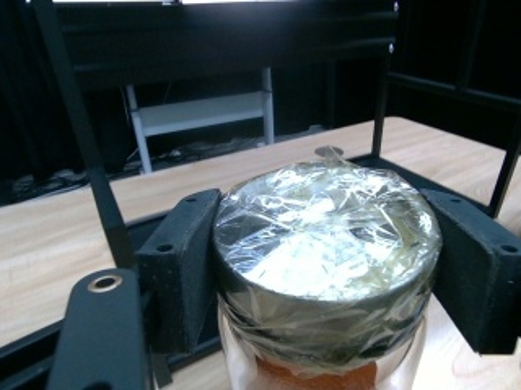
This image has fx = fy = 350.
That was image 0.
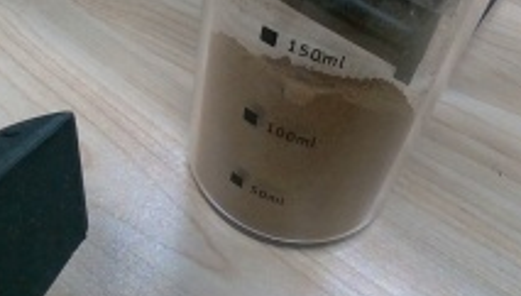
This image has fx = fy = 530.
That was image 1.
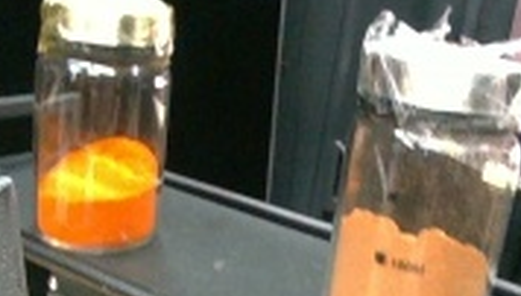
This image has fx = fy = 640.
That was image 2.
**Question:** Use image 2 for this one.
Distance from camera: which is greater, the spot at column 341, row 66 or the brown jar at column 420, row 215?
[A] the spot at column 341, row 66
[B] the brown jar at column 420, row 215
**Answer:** A

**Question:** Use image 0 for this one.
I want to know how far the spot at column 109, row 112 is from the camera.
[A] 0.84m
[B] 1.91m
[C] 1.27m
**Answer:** B

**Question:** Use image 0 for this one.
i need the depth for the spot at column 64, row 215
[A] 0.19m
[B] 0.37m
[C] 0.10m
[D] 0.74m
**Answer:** B

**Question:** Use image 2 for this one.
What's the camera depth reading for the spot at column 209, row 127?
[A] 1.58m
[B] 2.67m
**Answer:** A

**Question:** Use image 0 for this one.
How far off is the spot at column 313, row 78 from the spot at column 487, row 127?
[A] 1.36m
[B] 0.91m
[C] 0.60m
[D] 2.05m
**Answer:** B

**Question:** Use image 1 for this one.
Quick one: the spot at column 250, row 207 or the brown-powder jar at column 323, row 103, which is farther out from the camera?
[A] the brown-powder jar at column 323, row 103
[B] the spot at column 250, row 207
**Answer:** B

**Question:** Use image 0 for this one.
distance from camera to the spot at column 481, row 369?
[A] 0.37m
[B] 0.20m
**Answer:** B

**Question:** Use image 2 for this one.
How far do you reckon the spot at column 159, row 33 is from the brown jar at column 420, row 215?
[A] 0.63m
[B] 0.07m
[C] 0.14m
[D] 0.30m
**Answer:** C

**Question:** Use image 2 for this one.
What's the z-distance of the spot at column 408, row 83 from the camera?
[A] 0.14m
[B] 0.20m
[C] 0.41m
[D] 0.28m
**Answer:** B

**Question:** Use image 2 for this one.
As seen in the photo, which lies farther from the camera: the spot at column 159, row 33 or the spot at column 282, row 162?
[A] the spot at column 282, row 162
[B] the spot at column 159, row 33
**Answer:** A

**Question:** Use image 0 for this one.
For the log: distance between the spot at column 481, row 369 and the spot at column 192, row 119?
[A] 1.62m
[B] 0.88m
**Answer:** A

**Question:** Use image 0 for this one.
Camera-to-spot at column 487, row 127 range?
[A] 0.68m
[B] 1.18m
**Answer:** B

